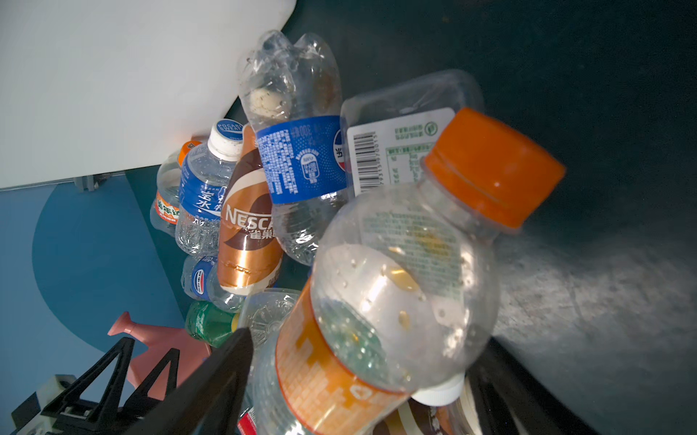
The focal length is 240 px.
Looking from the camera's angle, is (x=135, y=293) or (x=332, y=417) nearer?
(x=332, y=417)

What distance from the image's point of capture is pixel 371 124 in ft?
0.373

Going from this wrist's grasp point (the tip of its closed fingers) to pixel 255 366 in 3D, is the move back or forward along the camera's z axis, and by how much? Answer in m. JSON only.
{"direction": "forward", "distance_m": 0.027}

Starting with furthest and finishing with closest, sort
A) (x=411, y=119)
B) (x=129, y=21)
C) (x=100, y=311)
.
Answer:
(x=100, y=311) → (x=129, y=21) → (x=411, y=119)

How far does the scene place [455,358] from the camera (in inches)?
2.77

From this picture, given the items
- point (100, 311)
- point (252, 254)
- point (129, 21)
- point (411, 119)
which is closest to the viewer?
point (411, 119)

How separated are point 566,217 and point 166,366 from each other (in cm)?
49.5

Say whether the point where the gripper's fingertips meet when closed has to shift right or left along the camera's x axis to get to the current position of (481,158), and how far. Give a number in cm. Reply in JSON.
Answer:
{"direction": "right", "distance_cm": 3.2}

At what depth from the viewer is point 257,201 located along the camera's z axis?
0.624ft

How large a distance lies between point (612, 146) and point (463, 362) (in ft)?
0.331

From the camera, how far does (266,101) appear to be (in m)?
0.134

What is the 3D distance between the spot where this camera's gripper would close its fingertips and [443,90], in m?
0.100

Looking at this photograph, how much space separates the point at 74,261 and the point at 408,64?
2.635ft

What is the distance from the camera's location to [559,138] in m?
0.108

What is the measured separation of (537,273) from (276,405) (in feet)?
0.441

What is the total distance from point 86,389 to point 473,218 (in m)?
0.421

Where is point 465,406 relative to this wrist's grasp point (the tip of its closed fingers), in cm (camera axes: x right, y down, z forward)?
(6.3, 5.3, 3.8)

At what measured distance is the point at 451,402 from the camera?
0.431 ft

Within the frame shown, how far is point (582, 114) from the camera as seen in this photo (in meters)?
0.102

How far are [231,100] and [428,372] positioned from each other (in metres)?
0.264

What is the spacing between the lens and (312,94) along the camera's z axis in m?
0.135

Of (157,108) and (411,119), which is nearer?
(411,119)

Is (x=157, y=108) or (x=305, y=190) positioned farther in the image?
(x=157, y=108)

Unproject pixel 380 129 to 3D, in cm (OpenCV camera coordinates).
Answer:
(1.4, -3.1, 11.1)

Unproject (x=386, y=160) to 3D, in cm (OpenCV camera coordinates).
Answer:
(1.7, -1.8, 11.4)

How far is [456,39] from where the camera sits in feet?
0.407

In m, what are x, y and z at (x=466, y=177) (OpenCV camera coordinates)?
(0.028, -0.006, 0.060)
